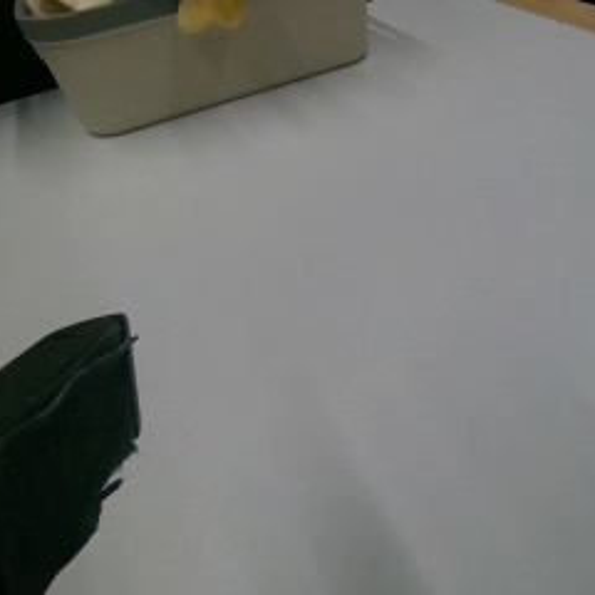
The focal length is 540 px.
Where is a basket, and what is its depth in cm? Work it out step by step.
Pixel: (194, 68)
Endpoints: (50, 68), (338, 68)
Apparent span = 338 - 50 = 288 px
Actual span ≈ 21.6 cm
Depth = focal length × actual span / apparent span = 540 × 21.6 / 288 = 40.5 cm
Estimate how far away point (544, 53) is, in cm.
42.9
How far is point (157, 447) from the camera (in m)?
0.205
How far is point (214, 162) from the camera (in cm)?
36.2
